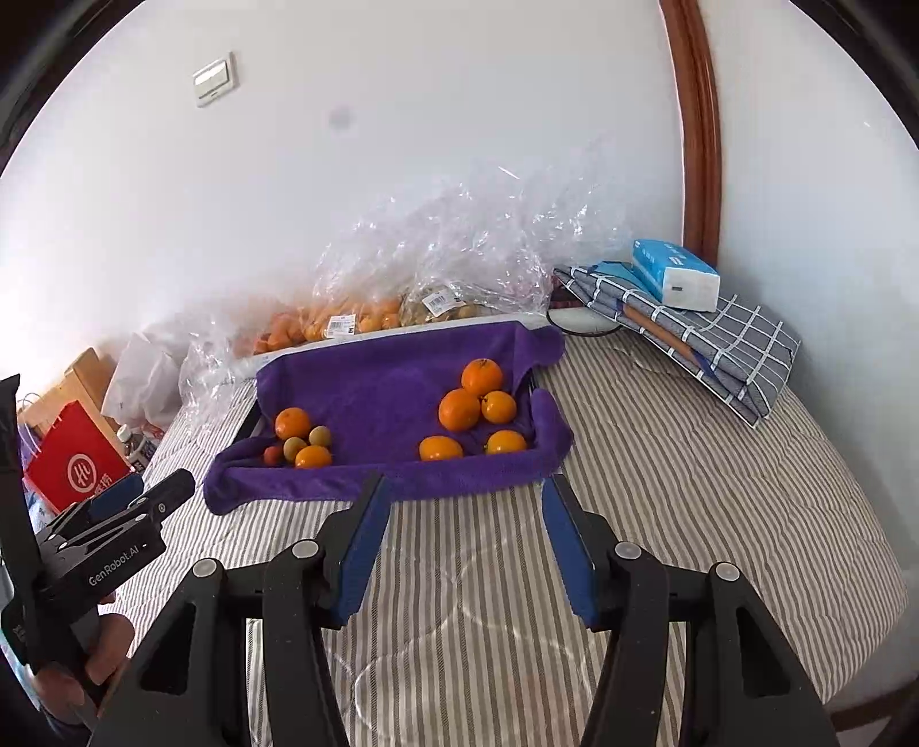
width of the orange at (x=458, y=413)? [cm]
It's about 3.8 cm across.
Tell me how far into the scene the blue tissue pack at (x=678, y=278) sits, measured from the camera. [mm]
Its depth is about 375 mm.
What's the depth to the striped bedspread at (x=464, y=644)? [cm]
It's 19.2 cm away.
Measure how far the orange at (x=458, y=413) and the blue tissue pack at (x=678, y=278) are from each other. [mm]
Around 325 mm, point to point.
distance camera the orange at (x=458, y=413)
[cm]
Looks like 31.6 cm.
